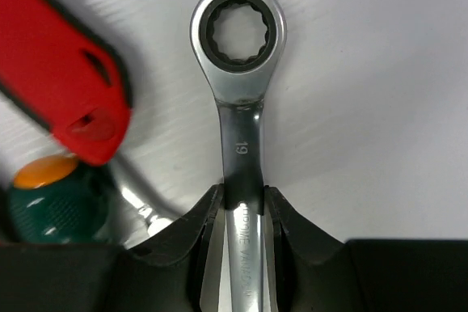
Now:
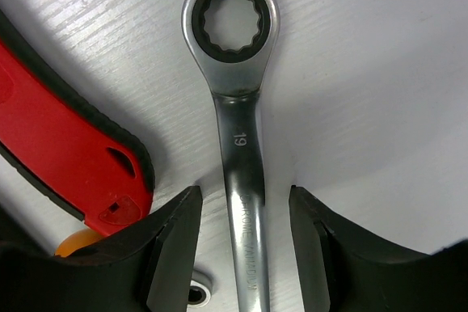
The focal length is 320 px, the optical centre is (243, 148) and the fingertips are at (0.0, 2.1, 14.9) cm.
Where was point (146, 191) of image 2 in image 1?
[123, 105]
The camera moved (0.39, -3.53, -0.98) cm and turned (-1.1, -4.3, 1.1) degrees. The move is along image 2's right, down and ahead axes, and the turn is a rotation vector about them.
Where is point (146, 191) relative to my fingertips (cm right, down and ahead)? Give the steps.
Match in image 1: (123, 105)
Lens distortion: small
Corrected for the turn = (123, 105) rotated by (1.1, 4.3, -1.1) degrees = (149, 102)
Disparity in y = 102 - 191 = -89 px
Pixels from centre = 102 - 148 = -46 px
Depth = (focal length * move down - pixels from centre * move ahead) / disparity = (320 * (-3.53) - (-46) * (-0.98)) / (-89) = (-1129.6 - 45.08) / (-89) = -1174.68 / (-89) = 13.2 cm
Right of the camera = (x - centre x) * depth / focal length = (146 - 243) * 13.2 / 320 = -4.0 cm
Down from the camera = (y - centre y) * depth / focal length = (191 - 148) * 13.2 / 320 = 1.8 cm
From the fingertips = (right, down, depth) - fingertips = (-4.0, 1.8, 13.2) - (0.0, 2.1, 14.9) = (-4.0, -0.3, -1.7) cm
Between the fingers? maybe
